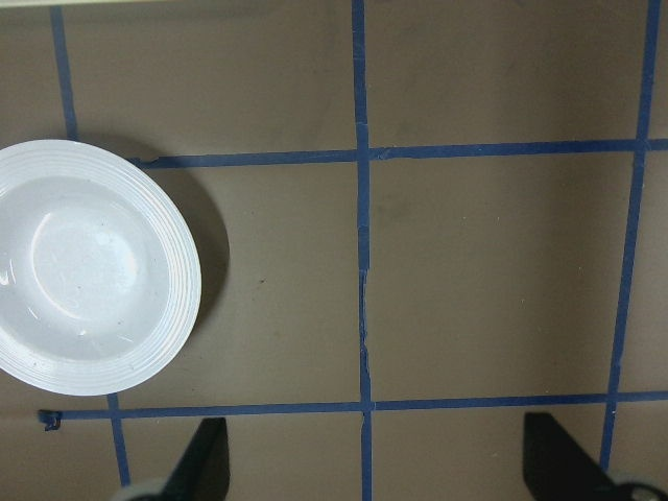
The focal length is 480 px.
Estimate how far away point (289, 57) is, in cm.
39.3
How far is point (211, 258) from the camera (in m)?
0.432
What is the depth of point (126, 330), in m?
0.434
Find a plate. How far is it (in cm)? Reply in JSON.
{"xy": [100, 279], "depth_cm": 43.1}
